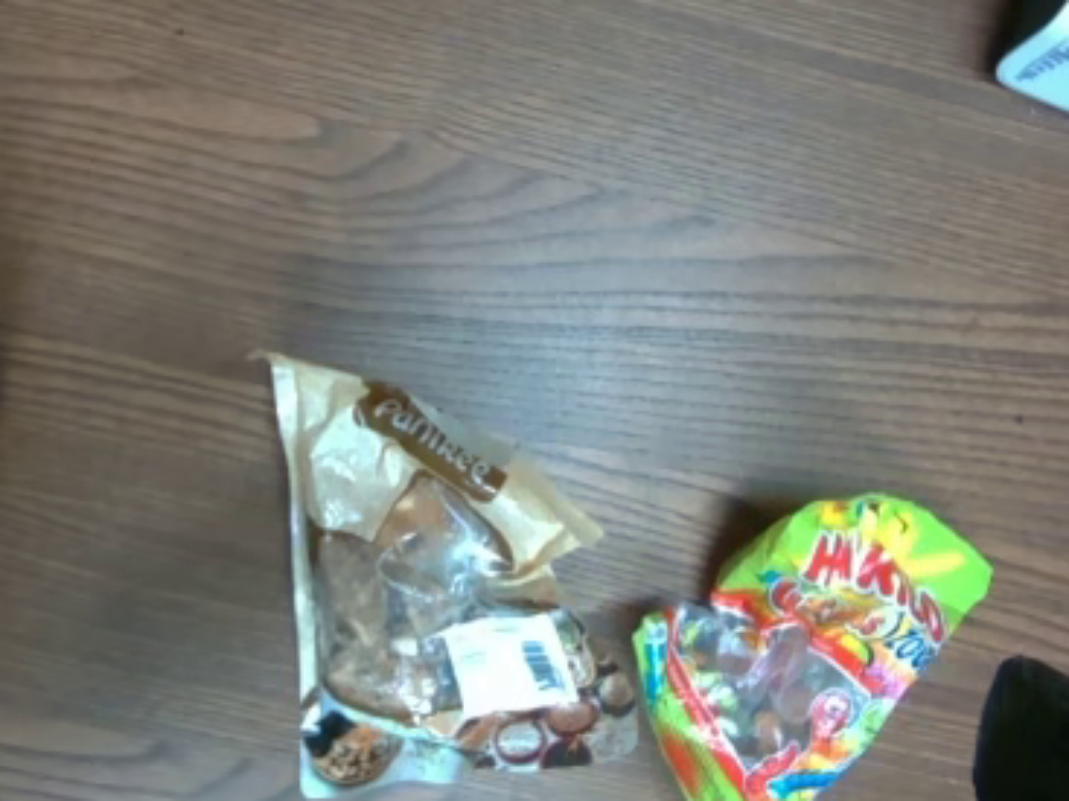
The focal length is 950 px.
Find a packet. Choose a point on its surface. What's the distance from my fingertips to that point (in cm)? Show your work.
Where the fingertips would meet: at (459, 710), depth ≈ 9.5 cm
Packet: at (776, 668), depth ≈ 40.1 cm
Forward = object depth − fingertip depth = 40.1 − 9.5 = 30.6 cm
Right of the fingertips ≈ 13.2 cm
Down from the fingertips ≈ 9.1 cm
Total distance = √(forward² + right² + down²) = √(30.6² + 13.2² + 9.1²) = 34.5 cm
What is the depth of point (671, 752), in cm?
41.1
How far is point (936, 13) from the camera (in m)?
0.455
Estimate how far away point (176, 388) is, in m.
0.419
